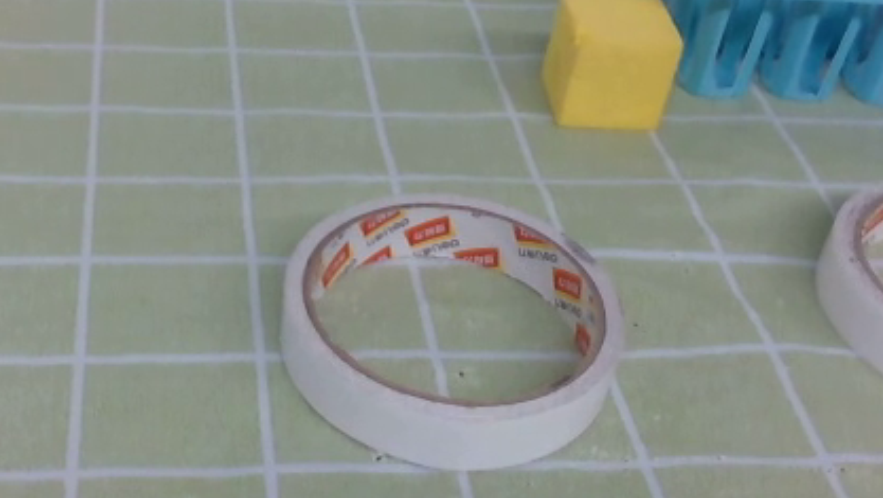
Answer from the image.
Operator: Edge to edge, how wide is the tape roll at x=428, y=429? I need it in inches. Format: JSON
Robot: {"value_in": 4}
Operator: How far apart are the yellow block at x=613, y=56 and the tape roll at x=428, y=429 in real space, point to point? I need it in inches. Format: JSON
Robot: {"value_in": 8}
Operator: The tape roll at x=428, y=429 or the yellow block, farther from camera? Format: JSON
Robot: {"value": "yellow block"}
